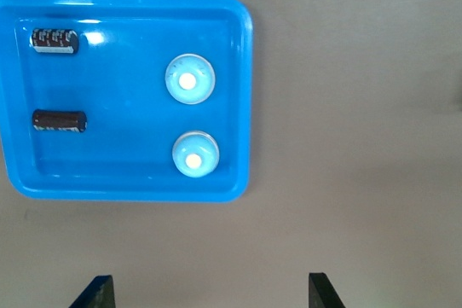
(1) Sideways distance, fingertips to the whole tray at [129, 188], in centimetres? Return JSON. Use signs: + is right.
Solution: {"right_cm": -13.3}
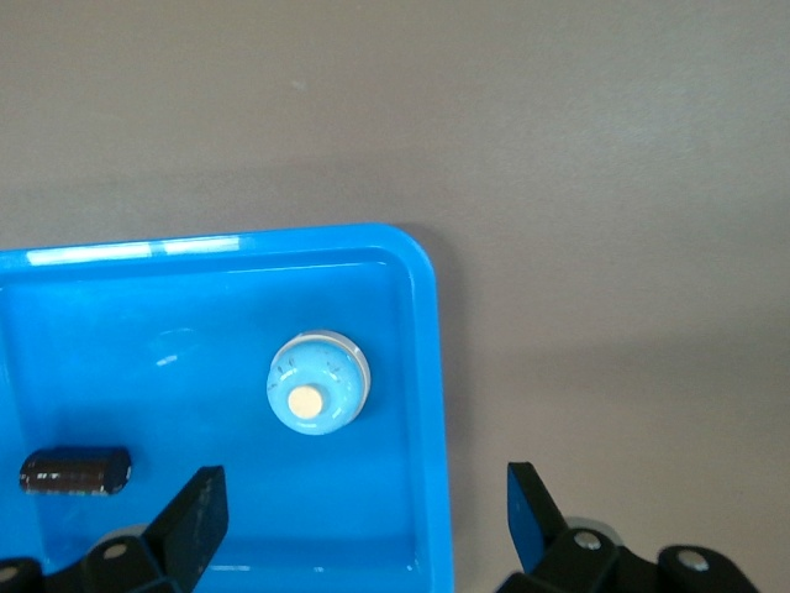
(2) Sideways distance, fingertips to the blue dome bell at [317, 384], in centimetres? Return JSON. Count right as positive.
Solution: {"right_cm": -3.4}
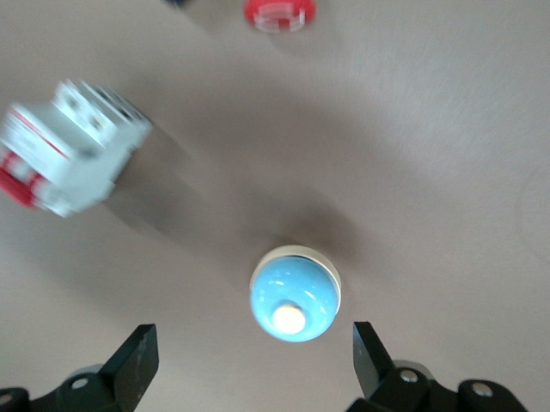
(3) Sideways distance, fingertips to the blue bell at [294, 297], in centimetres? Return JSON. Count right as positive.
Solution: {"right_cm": 2.2}
